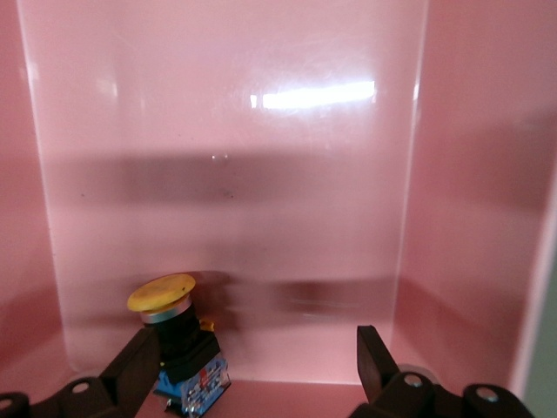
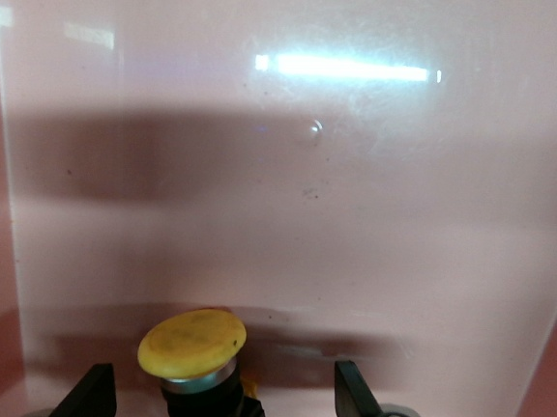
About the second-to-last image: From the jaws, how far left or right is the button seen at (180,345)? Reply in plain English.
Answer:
Best guess: 45 millimetres left.
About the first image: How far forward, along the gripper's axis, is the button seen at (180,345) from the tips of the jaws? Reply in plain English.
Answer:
24 millimetres.
